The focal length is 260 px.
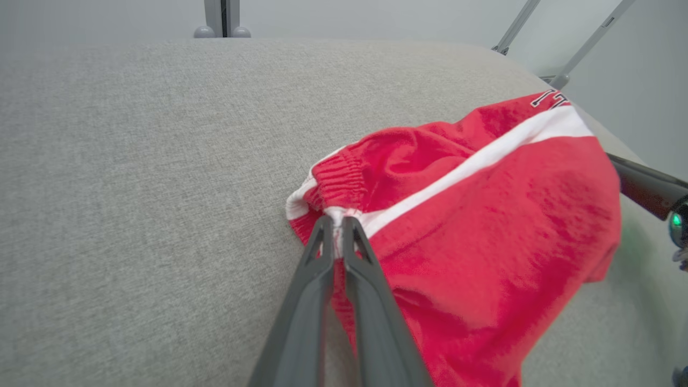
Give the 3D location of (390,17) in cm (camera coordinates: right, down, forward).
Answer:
(12.2, -50.9, 70.4)

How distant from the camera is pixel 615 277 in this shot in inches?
8.72

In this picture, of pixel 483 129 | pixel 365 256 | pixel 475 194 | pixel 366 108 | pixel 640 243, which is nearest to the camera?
pixel 365 256

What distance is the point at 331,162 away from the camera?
0.133 m

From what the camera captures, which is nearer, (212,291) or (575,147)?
(212,291)

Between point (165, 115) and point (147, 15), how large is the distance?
45.6 centimetres

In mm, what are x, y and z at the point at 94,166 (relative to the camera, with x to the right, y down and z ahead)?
(-137, -21, 138)

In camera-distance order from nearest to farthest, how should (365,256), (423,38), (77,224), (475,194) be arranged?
(365,256) → (77,224) → (475,194) → (423,38)

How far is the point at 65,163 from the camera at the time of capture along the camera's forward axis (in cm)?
13.5

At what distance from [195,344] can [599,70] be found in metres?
1.372

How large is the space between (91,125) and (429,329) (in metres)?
0.227

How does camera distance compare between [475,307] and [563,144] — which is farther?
[563,144]

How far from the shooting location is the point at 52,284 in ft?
0.337

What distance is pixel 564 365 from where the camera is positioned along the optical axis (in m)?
0.159

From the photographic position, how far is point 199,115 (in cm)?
18.3

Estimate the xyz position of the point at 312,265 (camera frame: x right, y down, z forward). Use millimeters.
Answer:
(-10, 18, 80)

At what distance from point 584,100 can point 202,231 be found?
1.332 meters

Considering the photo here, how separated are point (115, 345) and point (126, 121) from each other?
13.6 centimetres

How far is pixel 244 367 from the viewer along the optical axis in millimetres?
107

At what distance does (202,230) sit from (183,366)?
0.201 feet

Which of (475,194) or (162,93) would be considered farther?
(162,93)

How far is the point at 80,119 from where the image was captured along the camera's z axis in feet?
0.511

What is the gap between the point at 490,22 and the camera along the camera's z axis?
907 millimetres
